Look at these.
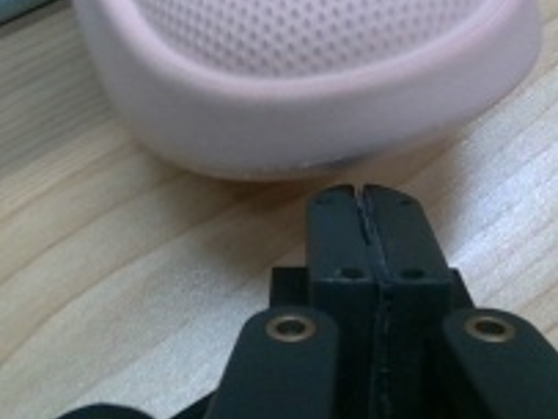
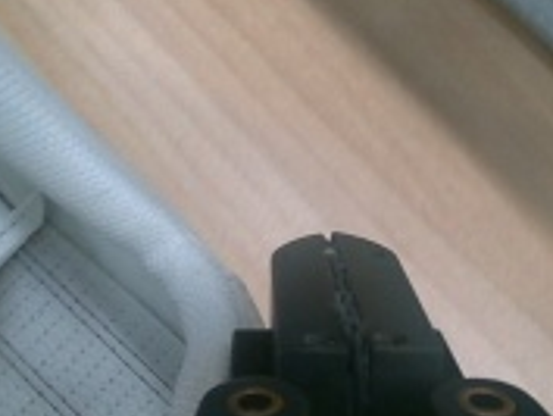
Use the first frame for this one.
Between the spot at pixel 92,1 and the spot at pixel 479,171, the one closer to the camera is the spot at pixel 92,1.
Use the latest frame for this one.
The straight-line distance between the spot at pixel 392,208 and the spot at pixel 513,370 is 2.2 inches.
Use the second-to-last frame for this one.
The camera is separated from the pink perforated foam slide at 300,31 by 3.7 inches.
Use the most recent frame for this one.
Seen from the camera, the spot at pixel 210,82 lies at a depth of 8.2 inches.
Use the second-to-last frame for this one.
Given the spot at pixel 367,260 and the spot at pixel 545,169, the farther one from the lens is the spot at pixel 545,169.
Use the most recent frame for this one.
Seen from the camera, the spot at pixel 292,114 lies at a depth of 8.1 inches.
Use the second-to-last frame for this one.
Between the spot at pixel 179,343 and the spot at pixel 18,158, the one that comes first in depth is the spot at pixel 179,343.
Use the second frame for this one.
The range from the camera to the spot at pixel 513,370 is 7.2 inches.
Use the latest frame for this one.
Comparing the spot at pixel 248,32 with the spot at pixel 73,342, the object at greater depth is the spot at pixel 248,32.
